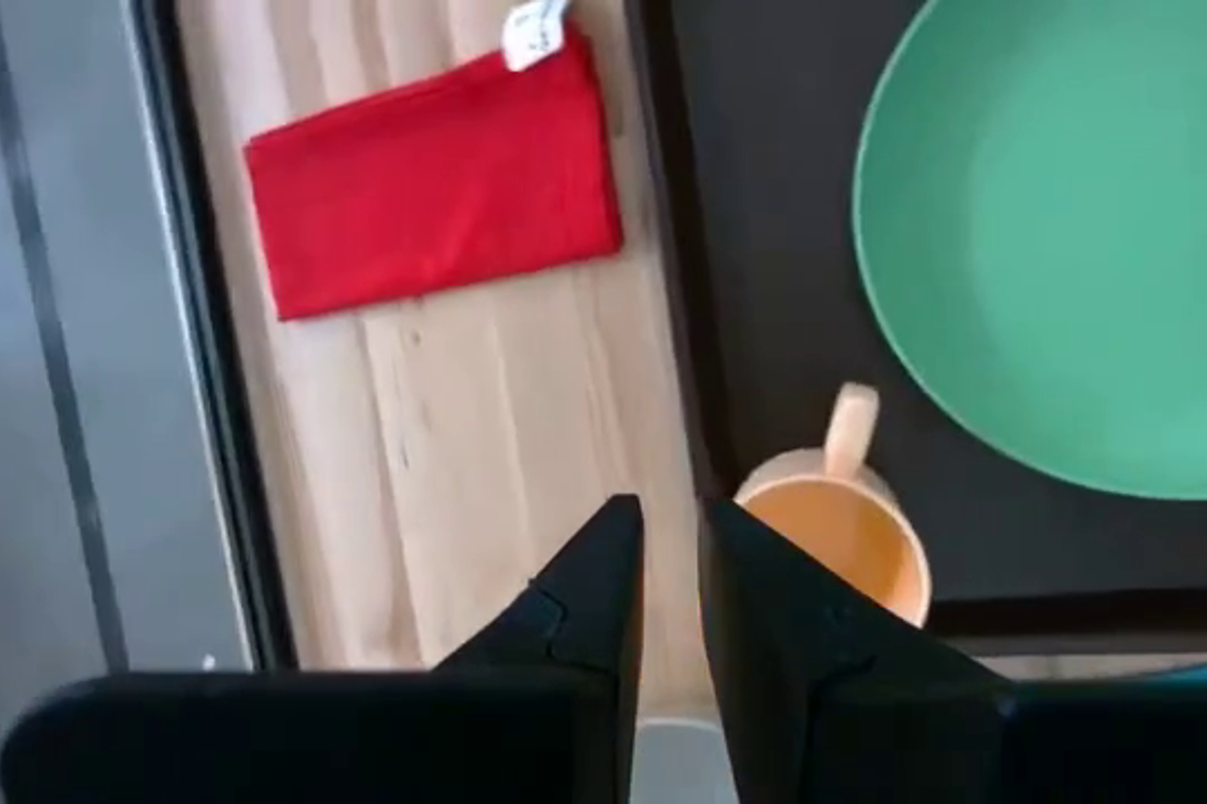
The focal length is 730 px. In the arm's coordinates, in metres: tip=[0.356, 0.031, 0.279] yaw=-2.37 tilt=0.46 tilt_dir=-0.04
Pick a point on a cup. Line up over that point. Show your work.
Cup: pixel (814, 492)
Spot straight below the gripper: (809, 435)
Error right in the image ≈ 0.009 m
Error up in the image ≈ -0.018 m
Image right, in the arm's axes = (cos(yaw), sin(yaw)) = (cos(-2.37), sin(-2.37)) = (-0.717, -0.697)
Image up, in the arm's axes = (-sin(yaw), cos(yaw)) = (0.697, -0.717)
Move = error right * image right + error up * image up = 0.009 * (-0.717, -0.697) + (-0.018) * (0.697, -0.717) = (-0.019, 0.007) m
Target = tip + move = (0.356, 0.031) + (-0.019, 0.007) = (0.337, 0.038) m
Length of the move = sqrt((-0.019)^2 + 0.007^2) = 0.02025 m
Lined up before the move (within 0.02 m)? 0.02025 >= 0.02, so no
